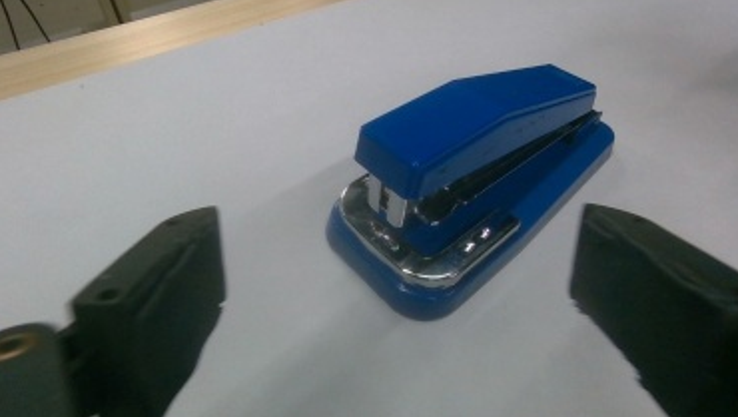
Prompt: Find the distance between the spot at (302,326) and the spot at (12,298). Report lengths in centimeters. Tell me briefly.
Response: Straight-line distance, the spot at (302,326) to the spot at (12,298): 9.9 cm.

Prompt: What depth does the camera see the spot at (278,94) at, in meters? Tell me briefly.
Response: The distance between the lens and the spot at (278,94) is 0.223 m.

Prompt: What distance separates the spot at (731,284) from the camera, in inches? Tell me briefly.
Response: The z-distance from the camera to the spot at (731,284) is 2.6 in.

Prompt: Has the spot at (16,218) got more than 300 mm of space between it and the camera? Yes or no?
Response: no

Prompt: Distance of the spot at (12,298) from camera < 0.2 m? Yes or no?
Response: yes

